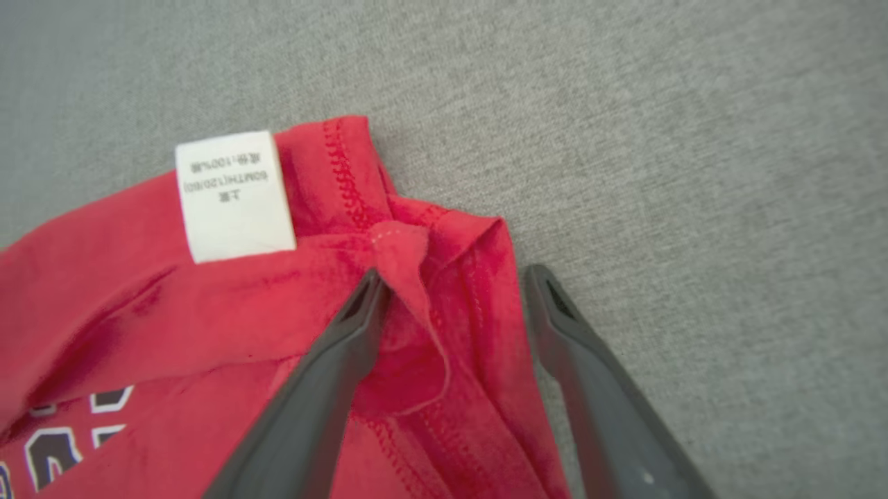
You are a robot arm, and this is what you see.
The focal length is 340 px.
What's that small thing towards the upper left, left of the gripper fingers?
A white label with printed text

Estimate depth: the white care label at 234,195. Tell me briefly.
Roughly 0.094 m from the viewpoint.

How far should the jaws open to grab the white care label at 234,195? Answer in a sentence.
That'd be about 0.029 m.

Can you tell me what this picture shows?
Two dark gripper fingers reach over a piece of red fabric with a white tag and some black-and-white printing, lying on a grey woven-looking surface.

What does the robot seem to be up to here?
Handling or folding a garment

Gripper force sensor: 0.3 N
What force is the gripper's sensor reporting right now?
0.3 N

